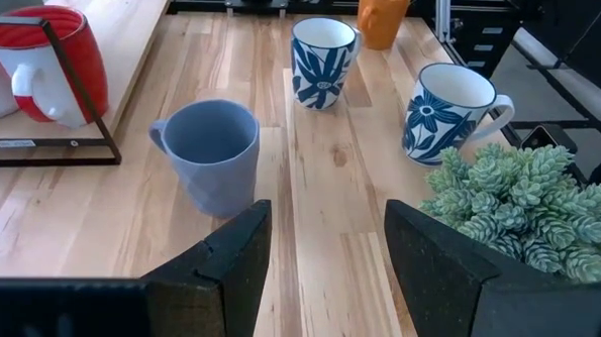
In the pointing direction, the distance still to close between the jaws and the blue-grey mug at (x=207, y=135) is 242 mm.
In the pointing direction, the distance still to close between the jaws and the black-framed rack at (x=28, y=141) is 239 mm.
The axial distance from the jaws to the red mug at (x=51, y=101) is 212 mm.
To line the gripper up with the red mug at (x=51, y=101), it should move 253 mm to the left and 1 mm up.
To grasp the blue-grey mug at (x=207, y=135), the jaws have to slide left.
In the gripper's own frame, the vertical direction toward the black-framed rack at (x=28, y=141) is down.
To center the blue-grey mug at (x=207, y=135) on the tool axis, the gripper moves 114 mm to the left and 42 mm down.
